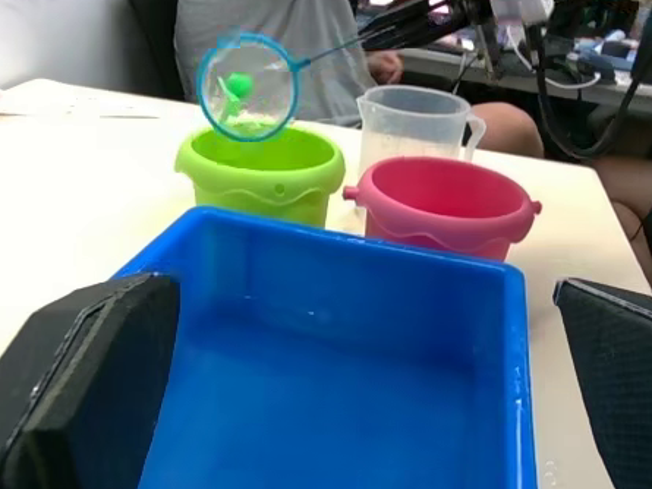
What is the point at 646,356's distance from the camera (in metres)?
0.069

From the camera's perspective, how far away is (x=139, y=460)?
3.07 inches

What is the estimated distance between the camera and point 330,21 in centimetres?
100.8

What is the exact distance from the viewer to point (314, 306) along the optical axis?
0.342m

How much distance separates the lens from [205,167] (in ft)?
1.249

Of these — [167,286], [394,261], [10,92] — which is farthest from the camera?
[10,92]

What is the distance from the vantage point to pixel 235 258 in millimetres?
344

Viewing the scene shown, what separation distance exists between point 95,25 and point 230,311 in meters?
0.748

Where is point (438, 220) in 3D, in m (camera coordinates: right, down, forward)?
(0.066, -0.014, 0.338)

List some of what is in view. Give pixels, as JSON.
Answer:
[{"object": "clear cup", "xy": [421, 128]}]

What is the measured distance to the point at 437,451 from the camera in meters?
0.279

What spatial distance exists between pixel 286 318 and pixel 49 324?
282 millimetres

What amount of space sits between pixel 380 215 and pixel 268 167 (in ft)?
0.415

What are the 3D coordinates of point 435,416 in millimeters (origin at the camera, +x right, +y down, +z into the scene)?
(57, 91, 301)

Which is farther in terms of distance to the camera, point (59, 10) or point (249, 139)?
point (59, 10)

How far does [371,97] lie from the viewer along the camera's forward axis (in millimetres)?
543

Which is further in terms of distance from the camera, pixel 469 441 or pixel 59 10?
pixel 59 10

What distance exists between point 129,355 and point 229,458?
0.711 ft
